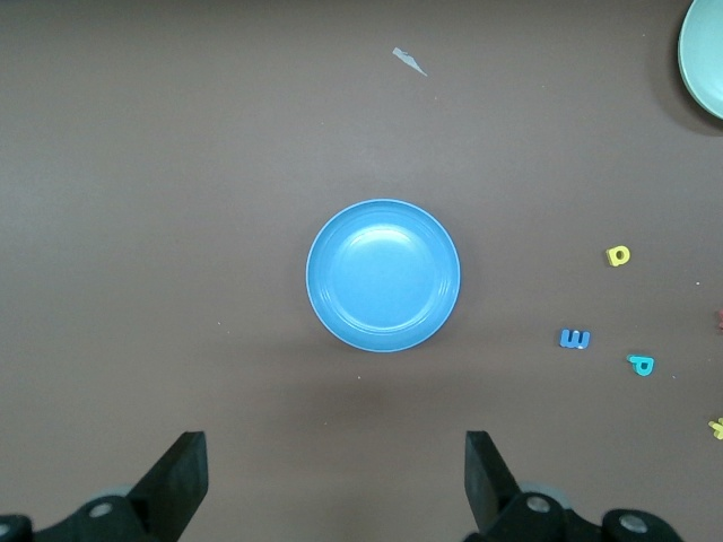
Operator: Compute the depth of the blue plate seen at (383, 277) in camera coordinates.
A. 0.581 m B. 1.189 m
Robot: A.
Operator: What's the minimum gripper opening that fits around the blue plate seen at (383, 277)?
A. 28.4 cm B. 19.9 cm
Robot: B.
